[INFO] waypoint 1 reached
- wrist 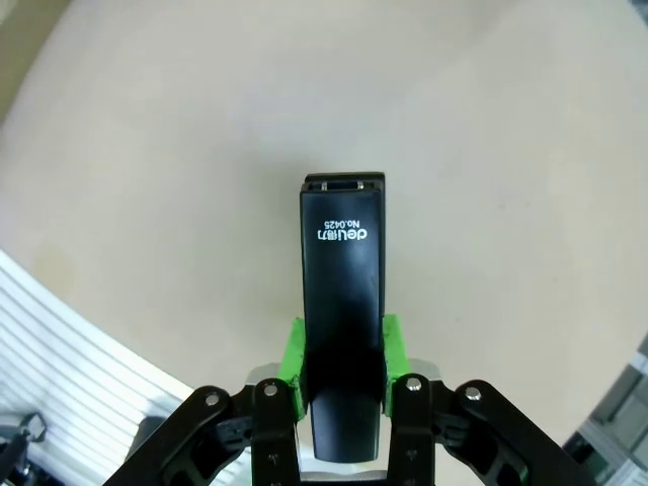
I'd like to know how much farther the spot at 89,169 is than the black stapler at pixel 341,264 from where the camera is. I'd say 0.117 m.
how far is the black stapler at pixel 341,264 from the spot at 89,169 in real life About 0.232 m apart.
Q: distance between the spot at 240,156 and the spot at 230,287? I'd say 0.099 m.
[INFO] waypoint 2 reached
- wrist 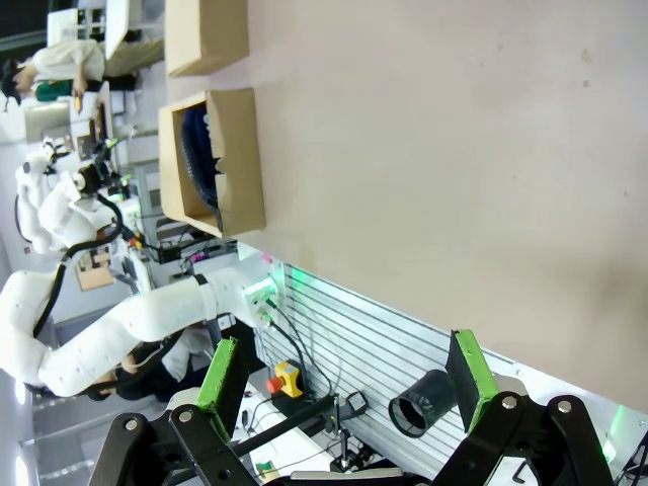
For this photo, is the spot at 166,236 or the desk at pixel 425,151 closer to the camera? That's the desk at pixel 425,151.
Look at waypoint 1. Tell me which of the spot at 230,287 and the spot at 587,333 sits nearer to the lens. It looks like the spot at 230,287 is nearer.
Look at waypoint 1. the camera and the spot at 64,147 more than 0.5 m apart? no
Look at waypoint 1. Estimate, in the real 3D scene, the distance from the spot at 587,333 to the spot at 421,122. It comes to 0.298 m.
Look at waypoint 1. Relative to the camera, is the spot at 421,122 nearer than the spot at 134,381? yes
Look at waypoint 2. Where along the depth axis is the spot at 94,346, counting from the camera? Roughly 0.683 m from the viewpoint.
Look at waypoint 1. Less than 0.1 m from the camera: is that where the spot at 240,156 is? no
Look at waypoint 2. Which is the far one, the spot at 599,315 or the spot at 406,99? The spot at 406,99 sits farther back.
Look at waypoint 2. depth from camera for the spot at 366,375 Roughly 0.768 m from the viewpoint.
